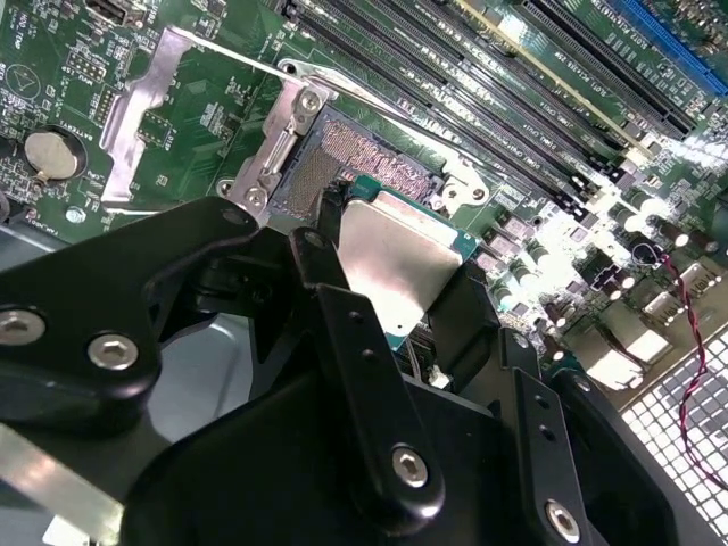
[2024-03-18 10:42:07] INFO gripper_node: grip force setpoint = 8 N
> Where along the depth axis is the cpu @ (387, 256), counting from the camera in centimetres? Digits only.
15.1
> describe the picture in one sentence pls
A black robot gripper holds a CPU next to the open socket on a green computer motherboard, with long black slots and a coin cell battery also in view.
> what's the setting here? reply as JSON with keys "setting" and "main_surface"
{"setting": "inside an open computer case", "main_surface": "green motherboard"}
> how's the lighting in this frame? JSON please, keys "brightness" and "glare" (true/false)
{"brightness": "bright, strongest on the right side", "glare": true}
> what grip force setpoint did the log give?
8 N
